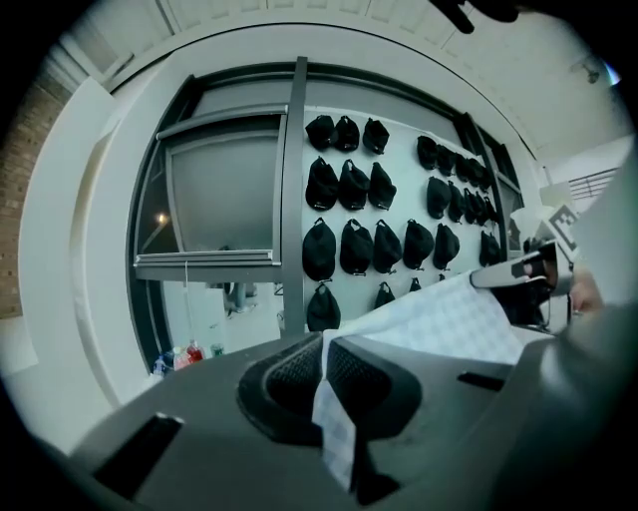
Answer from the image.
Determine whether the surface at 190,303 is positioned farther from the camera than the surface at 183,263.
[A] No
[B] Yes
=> B
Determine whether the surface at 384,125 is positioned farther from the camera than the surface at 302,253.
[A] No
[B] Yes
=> B
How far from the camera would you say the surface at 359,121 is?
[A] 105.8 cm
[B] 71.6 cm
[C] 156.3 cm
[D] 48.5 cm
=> B
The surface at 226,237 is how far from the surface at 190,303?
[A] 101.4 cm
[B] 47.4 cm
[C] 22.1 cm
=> B
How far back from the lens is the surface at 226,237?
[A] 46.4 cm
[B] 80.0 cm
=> B
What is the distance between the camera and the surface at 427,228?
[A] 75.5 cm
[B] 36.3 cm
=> A
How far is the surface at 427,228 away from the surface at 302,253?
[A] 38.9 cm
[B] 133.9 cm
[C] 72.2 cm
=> C
